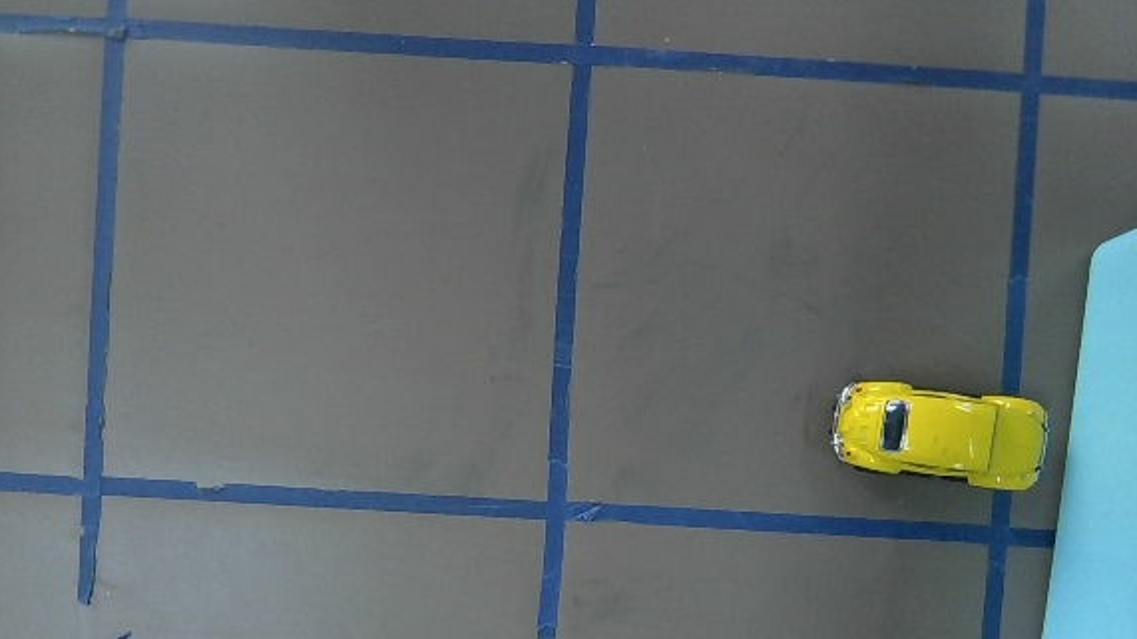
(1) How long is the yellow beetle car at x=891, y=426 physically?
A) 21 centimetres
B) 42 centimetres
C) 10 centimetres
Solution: C
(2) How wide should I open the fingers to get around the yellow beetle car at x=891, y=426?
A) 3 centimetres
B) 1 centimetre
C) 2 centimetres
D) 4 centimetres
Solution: D
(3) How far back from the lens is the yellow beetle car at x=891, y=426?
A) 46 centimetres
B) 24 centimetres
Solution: A
